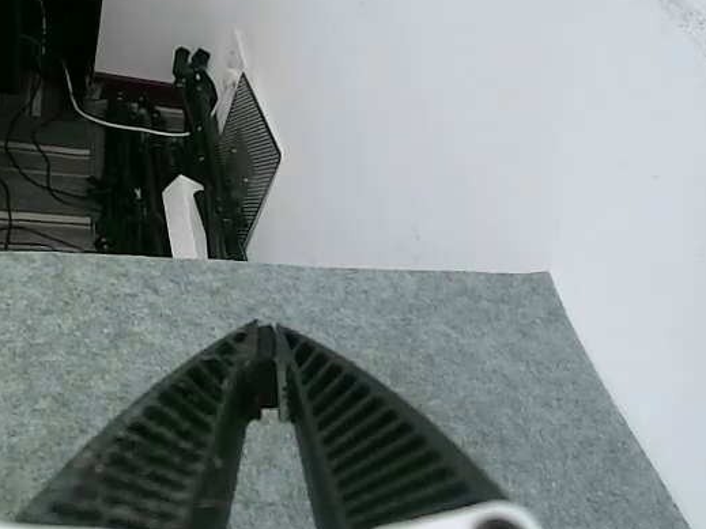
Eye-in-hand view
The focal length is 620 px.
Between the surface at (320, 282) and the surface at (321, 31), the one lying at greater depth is the surface at (321, 31).
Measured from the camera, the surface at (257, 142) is 104.0 cm away.
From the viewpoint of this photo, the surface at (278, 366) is 12.4 cm away.
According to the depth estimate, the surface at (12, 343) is 33.9 cm from the camera.
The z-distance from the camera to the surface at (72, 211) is 132.0 cm.
